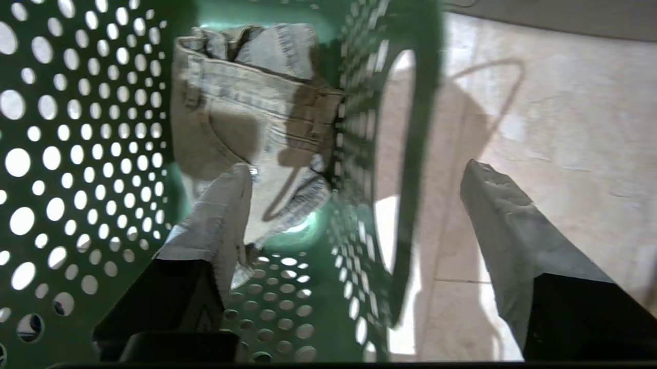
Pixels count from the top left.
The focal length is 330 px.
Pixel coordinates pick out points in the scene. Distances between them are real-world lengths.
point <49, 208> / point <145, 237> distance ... 14.0 cm
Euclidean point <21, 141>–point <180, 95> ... 15.4 cm
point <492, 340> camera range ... 52.5 cm
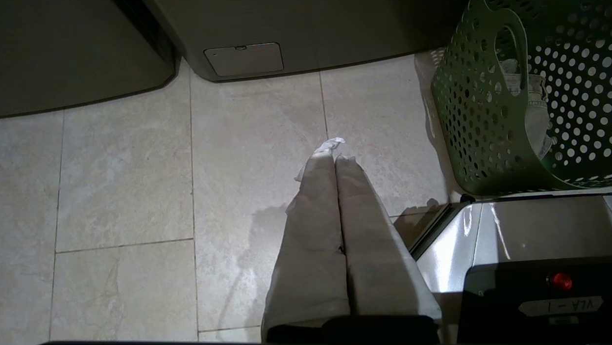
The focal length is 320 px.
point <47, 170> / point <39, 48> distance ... 33.5 cm
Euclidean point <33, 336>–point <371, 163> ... 88.9 cm
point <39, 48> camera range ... 60.6 cm
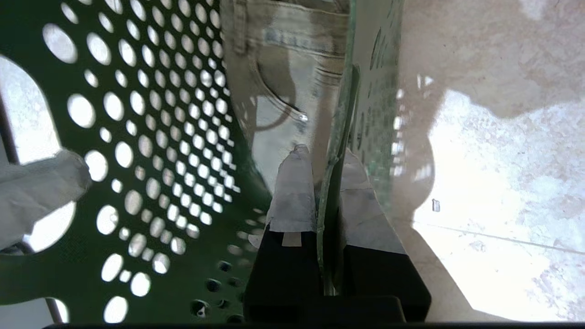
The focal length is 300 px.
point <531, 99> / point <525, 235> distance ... 18.2 cm
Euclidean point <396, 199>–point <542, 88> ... 22.6 cm
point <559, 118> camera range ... 35.4 cm
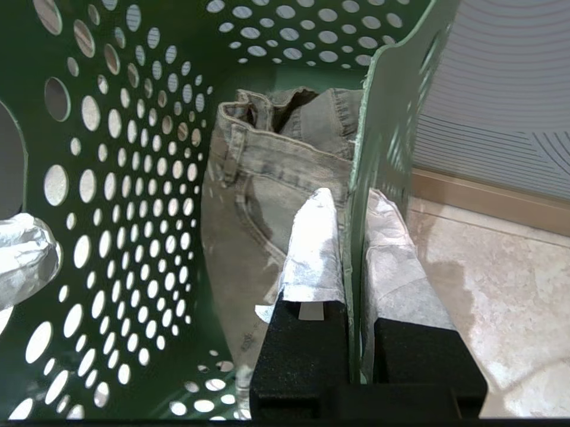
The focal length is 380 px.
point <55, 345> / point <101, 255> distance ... 5.2 cm
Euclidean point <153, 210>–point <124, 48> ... 10.7 cm
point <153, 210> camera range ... 28.0 cm
